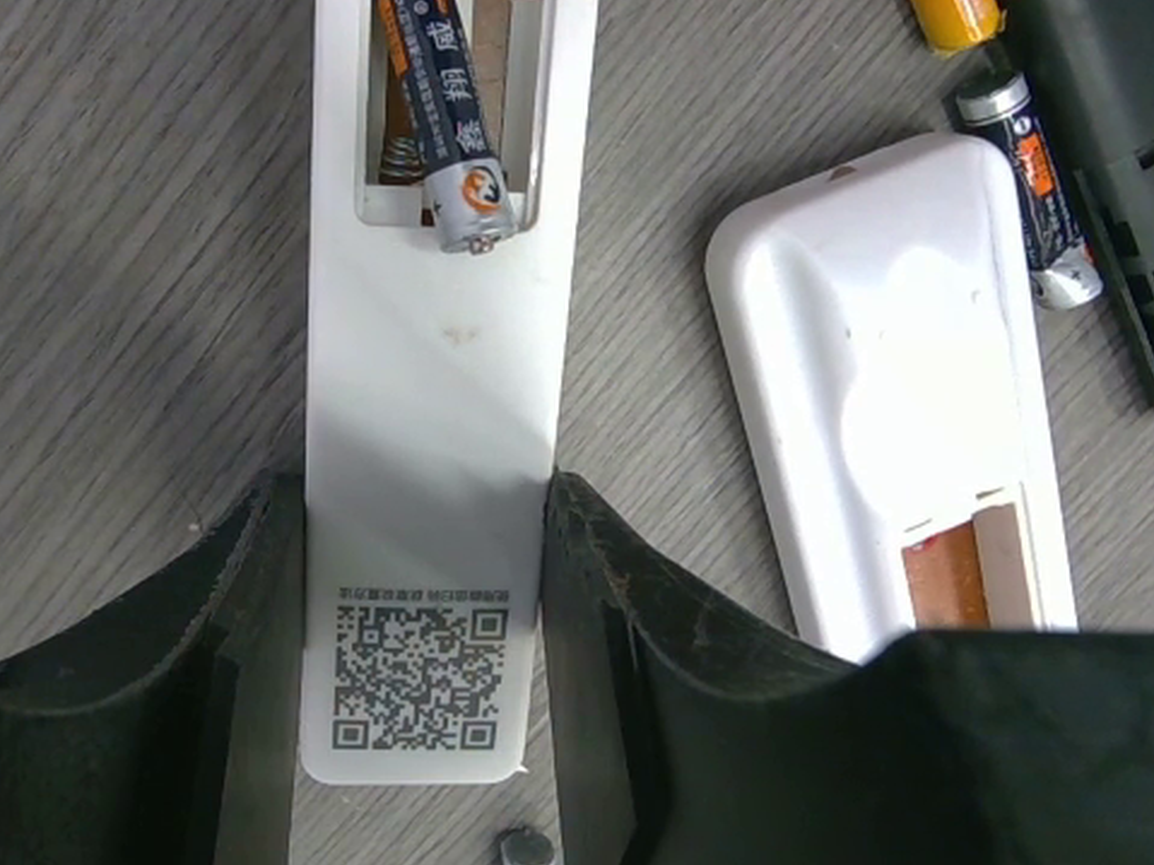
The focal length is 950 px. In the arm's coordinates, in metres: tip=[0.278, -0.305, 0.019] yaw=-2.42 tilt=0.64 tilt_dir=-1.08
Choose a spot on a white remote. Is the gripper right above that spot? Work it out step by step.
White remote: at (432, 345)
Going straight down, the gripper lands at: (424, 489)
Gap right in the image ≈ -0.002 m
Gap up in the image ≈ 0.028 m
Image right, in the arm's axes = (cos(yaw), sin(yaw)) = (cos(-2.42), sin(-2.42)) = (-0.751, -0.661)
Image up, in the arm's axes = (-sin(yaw), cos(yaw)) = (0.661, -0.751)
Move = gap right × image right + gap up × image up = -0.002 × (-0.751, -0.661) + 0.028 × (0.661, -0.751) = (0.020, -0.020) m
Target = tip + move = (0.278, -0.305) + (0.020, -0.020) = (0.298, -0.325) m
Distance to move = √(0.020² + (-0.020)²) = 0.028 m
Lined up (within 0.02 m)? 0.028 ≥ 0.02, so no
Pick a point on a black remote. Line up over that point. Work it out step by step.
Black remote: at (1094, 8)
Going straight down, the gripper lands at: (424, 489)
Gap right in the image ≈ 0.099 m
Gap up in the image ≈ 0.074 m
Image right, in the arm's axes = (cos(yaw), sin(yaw)) = (cos(-2.42), sin(-2.42)) = (-0.751, -0.661)
Image up, in the arm's axes = (-sin(yaw), cos(yaw)) = (0.661, -0.751)
Move = gap right × image right + gap up × image up = 0.099 × (-0.751, -0.661) + 0.074 × (0.661, -0.751) = (-0.025, -0.121) m
Target = tip + move = (0.278, -0.305) + (-0.025, -0.121) = (0.253, -0.426) m
Distance to move = √((-0.025)² + (-0.121)²) = 0.124 m
Lined up before moving (within 0.02 m)? 0.124 ≥ 0.02, so no
